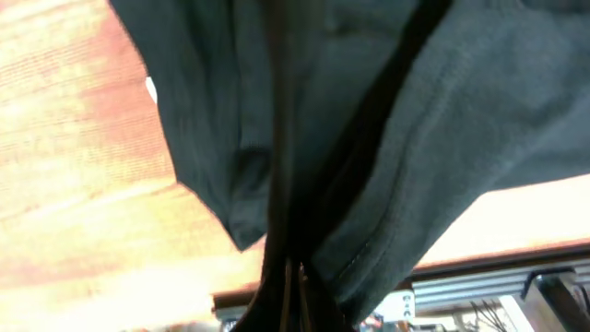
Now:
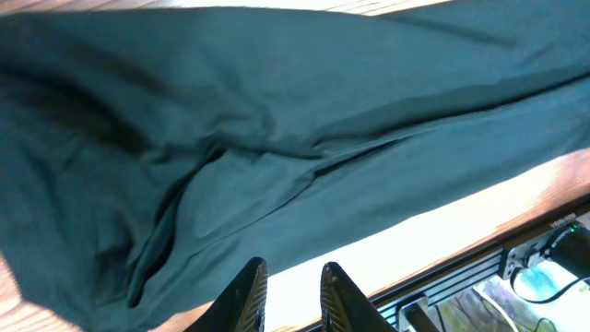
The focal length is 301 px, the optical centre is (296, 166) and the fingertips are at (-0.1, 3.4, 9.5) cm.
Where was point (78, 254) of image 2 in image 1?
[222, 146]
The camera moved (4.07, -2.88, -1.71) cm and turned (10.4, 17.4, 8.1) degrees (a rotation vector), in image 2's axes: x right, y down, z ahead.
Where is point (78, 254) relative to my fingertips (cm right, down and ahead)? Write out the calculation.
Match in image 1: (222, 146)
Lens distortion: small, but the shift is too small to rely on once the turn is undone
Depth: about 23.1 cm
Right of the camera: about -16.9 cm
Down from the camera: about 6.8 cm
Offset = (right, down, depth) - fingertips = (-16.9, 6.8, 23.1) - (-0.1, 3.4, 9.5) = (-16.8, 3.4, 13.6) cm
Between the fingers? no
